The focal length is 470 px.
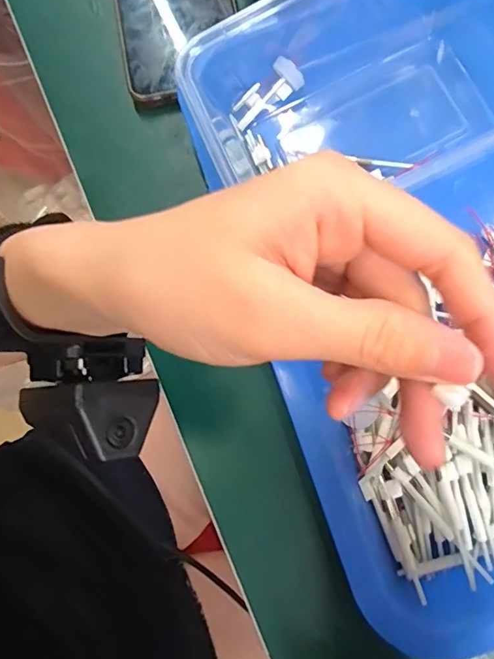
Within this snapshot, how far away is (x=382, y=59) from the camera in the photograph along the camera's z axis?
10.43 inches

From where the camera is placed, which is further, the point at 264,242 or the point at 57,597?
the point at 57,597

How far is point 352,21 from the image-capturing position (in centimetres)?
25.9

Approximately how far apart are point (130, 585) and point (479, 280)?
0.413 meters

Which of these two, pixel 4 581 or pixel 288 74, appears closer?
pixel 288 74

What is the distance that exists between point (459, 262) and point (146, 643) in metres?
0.428

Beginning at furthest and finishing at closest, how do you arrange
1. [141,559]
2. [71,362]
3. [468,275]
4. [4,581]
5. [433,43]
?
[141,559]
[4,581]
[433,43]
[71,362]
[468,275]

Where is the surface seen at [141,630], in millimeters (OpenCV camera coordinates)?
(-85, 248, 421)

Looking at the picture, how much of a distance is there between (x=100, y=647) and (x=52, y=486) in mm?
134

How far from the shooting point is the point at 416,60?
10.27 inches

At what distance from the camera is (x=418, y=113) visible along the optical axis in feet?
0.855

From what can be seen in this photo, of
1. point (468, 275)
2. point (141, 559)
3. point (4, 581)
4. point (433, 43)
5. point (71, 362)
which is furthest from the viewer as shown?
point (141, 559)

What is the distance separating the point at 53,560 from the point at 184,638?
0.421ft

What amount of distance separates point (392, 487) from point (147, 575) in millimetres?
286

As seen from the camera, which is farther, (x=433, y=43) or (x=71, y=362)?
(x=433, y=43)

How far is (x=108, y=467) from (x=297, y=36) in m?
0.364

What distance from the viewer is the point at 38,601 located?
401 millimetres

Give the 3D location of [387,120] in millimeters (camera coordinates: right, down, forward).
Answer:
(83, -123, 264)

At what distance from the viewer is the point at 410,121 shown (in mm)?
261

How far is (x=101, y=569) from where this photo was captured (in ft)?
1.385

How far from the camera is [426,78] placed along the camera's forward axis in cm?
26.1

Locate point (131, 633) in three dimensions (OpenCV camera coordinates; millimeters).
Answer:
(-93, 248, 418)

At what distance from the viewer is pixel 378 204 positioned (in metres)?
0.122
